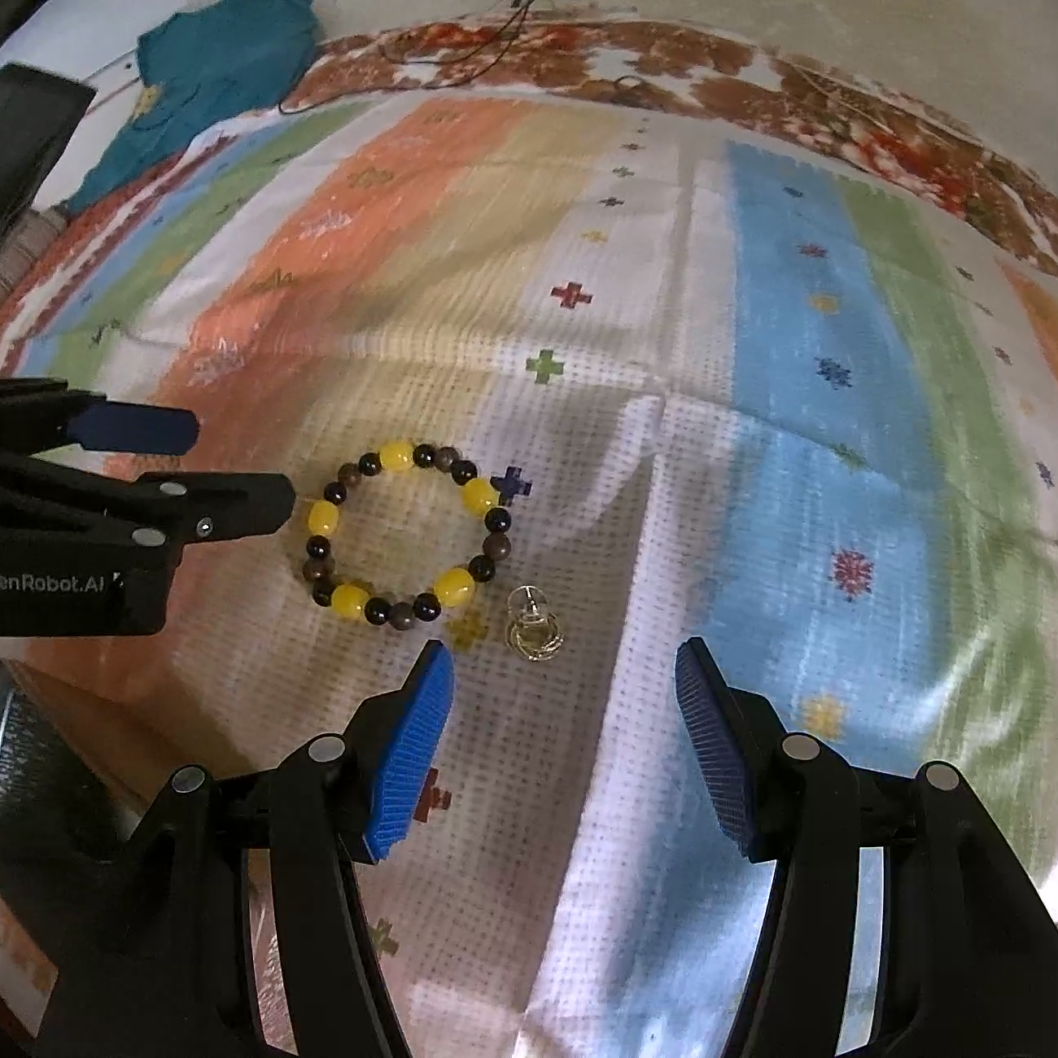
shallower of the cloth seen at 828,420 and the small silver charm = The small silver charm
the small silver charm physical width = 1.7 cm
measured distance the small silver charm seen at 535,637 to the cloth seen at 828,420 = 16.9 cm
